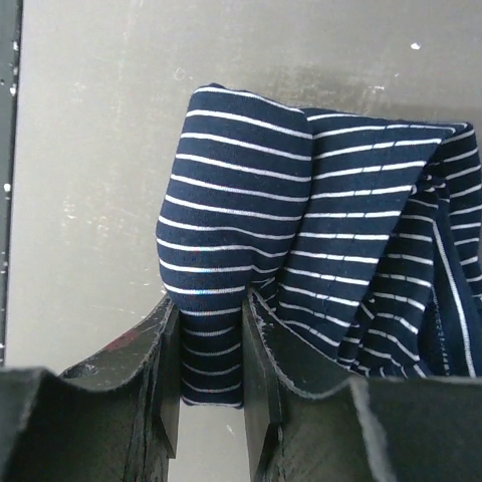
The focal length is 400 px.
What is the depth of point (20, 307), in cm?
23.6
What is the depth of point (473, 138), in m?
0.113
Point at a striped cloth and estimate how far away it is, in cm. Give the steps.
Position in the image: (342, 215)
Endpoints: (159, 253), (481, 215)
Span in pixels = √((481 − 159)² + (253 − 215)²) = 324 px
Real span ≈ 9.9 cm
Distance from the camera = focal length × real span ÷ span in pixels = 400 × 9.9 ÷ 324 = 12.2 cm
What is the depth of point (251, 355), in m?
0.100
